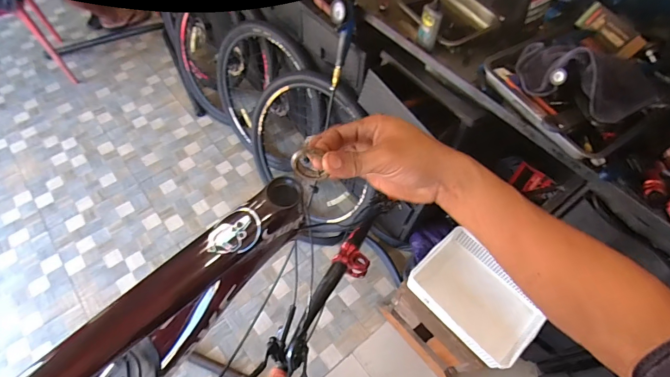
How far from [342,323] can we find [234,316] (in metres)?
0.422

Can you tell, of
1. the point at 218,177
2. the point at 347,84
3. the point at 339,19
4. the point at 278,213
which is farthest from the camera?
the point at 218,177

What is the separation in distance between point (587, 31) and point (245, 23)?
1.157m

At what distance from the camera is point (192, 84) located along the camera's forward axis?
191.9 centimetres

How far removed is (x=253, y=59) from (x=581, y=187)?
53.55 inches

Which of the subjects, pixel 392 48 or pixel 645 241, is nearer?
pixel 645 241

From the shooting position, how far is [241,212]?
1.421 feet

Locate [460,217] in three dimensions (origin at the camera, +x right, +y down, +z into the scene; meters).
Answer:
(0.125, 0.029, 0.353)

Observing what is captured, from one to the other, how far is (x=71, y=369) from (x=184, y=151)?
1.574 meters

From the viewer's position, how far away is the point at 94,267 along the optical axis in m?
1.458

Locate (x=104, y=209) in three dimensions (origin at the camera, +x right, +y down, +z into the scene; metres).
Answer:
(-1.033, 0.092, 1.616)

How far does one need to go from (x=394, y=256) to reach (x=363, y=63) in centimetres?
82.3

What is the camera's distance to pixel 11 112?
1.903 meters

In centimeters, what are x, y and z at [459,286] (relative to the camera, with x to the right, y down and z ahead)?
(35.2, 27.8, 100.4)

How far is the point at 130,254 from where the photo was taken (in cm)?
150.1

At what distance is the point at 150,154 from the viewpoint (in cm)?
180.1

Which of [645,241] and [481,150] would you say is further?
[481,150]

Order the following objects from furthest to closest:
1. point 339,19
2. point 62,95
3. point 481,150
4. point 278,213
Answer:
point 62,95
point 481,150
point 339,19
point 278,213

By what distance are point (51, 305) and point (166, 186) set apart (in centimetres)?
62.8

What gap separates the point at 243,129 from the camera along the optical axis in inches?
69.10

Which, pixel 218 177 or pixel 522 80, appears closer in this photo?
pixel 522 80

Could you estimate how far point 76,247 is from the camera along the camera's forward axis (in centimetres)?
150.7

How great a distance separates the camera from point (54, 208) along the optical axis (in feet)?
5.275
